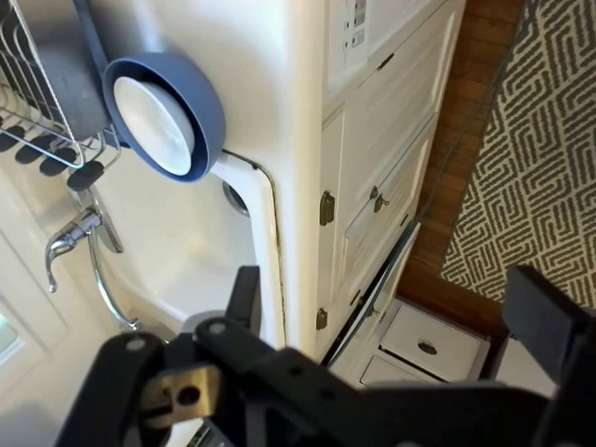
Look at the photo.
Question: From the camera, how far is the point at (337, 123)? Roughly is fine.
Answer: 70 cm.

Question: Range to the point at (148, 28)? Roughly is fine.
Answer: 55 cm.

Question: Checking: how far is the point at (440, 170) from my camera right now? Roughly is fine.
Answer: 151 cm.

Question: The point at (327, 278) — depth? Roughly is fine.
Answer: 98 cm.

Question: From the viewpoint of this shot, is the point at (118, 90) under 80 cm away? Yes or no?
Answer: Yes.

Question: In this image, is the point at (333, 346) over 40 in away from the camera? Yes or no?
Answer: Yes.

